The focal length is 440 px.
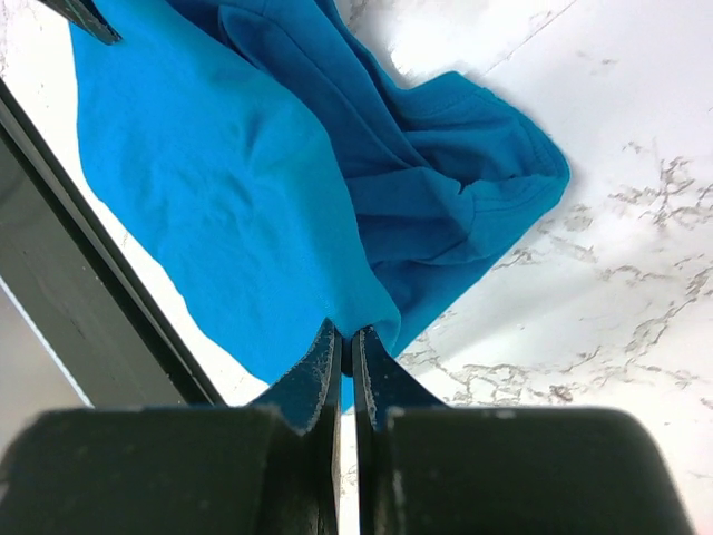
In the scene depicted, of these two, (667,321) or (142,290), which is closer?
(667,321)

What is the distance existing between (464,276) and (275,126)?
4.82 inches

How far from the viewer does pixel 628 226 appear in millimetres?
197

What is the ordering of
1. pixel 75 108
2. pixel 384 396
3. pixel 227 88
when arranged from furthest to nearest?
pixel 75 108 → pixel 227 88 → pixel 384 396

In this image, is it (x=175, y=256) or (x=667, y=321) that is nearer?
(x=667, y=321)

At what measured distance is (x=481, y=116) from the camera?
201mm

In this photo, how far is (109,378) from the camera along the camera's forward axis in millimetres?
389

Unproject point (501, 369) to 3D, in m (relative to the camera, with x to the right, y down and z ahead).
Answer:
(0.083, 0.056, 0.243)

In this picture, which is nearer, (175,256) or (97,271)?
(175,256)

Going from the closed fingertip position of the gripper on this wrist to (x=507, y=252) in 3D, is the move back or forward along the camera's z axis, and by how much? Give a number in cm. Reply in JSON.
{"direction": "forward", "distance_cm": 7.4}

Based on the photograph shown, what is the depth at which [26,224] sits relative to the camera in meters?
0.371

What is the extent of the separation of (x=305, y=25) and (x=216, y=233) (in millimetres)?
119

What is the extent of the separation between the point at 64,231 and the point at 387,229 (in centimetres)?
29.0

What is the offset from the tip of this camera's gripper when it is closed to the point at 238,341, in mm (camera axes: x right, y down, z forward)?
(-68, 24, 116)

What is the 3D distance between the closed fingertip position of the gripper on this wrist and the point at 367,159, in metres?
0.101

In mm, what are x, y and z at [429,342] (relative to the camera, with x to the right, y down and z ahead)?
(44, 44, 256)

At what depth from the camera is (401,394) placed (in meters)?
0.083

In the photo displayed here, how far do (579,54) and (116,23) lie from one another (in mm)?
196

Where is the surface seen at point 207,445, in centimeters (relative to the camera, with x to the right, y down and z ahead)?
(-1.1, 1.3, 3.3)

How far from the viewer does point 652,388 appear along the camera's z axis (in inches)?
8.45

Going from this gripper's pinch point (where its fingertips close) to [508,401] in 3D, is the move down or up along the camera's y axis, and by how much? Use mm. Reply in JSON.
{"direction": "down", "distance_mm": 55}

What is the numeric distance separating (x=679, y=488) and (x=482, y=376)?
111 millimetres

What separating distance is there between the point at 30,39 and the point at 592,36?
0.362 metres

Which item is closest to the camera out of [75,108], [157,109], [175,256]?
[157,109]

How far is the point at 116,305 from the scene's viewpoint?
36.0 cm

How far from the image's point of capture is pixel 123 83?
23.1cm

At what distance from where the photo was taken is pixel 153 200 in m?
0.263
